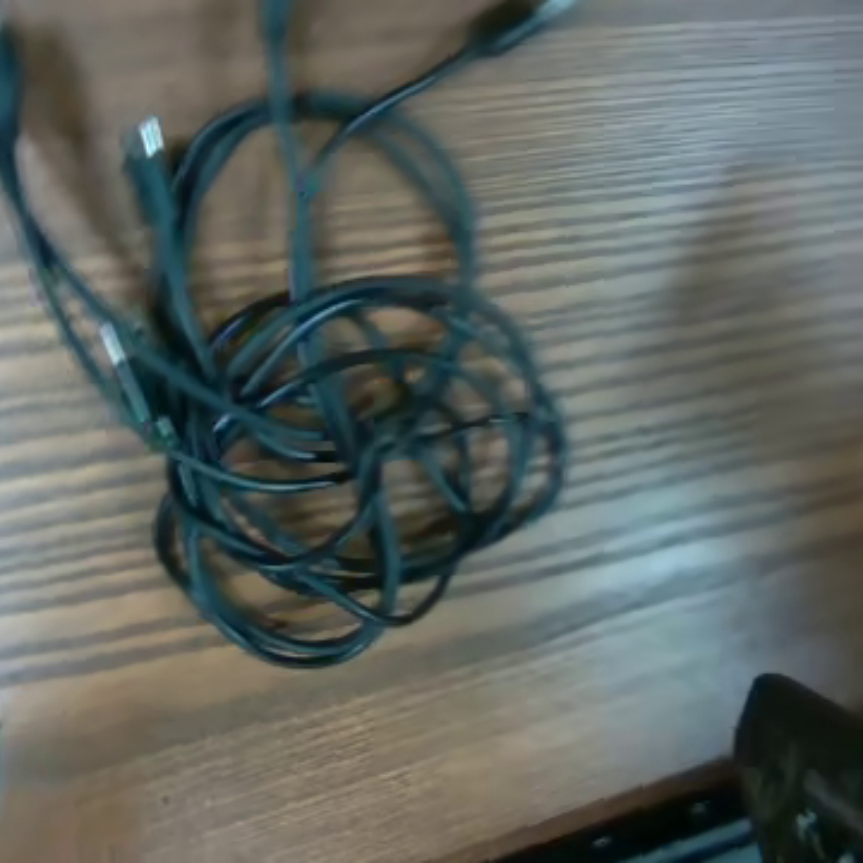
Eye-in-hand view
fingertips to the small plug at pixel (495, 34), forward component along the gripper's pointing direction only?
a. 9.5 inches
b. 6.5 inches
b. 6.5 inches
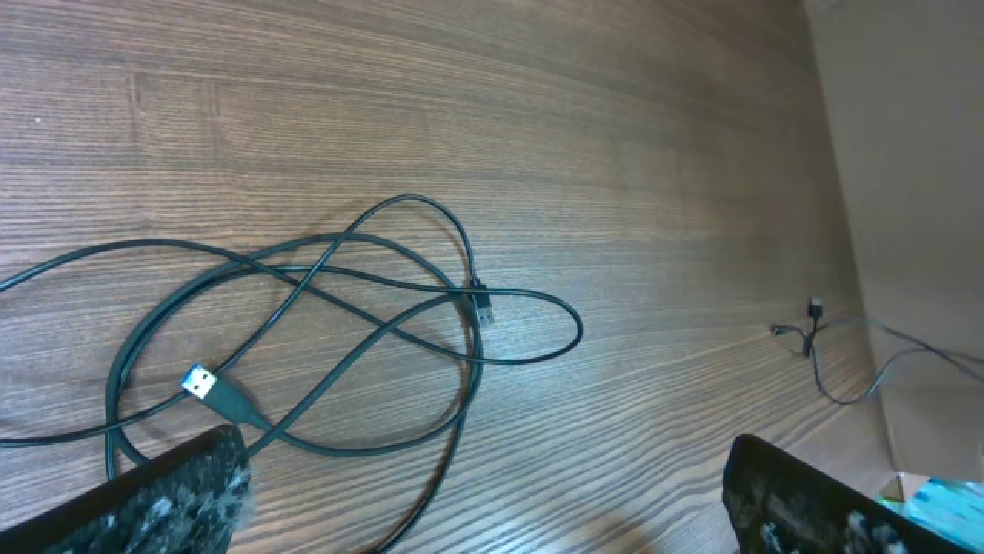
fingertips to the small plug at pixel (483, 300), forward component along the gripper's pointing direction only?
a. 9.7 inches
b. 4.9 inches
a. 9.7 inches
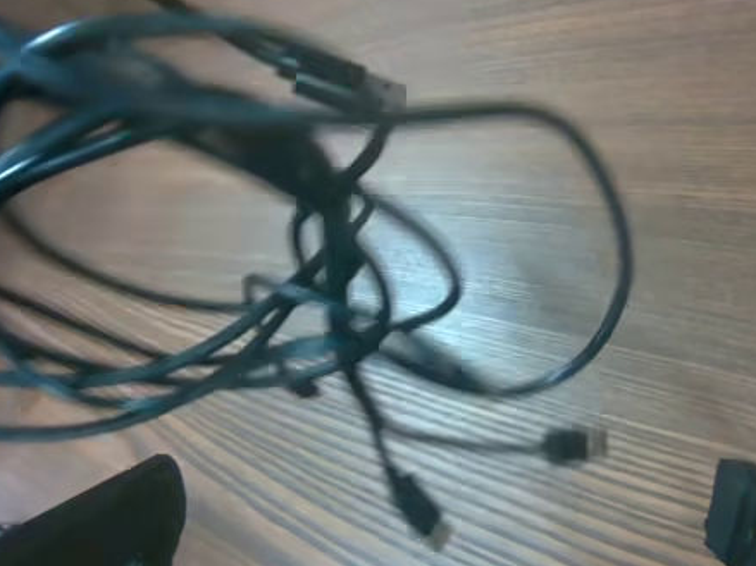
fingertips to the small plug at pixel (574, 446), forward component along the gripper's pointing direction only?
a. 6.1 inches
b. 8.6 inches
a. 6.1 inches
